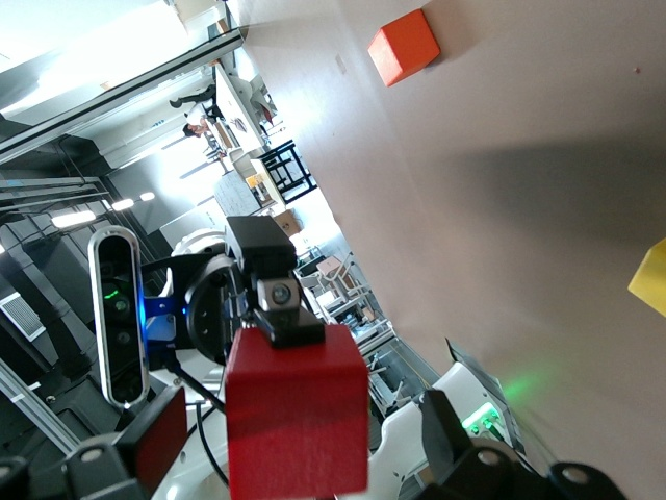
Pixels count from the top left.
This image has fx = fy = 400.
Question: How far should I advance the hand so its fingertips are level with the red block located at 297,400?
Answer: about 0.031m

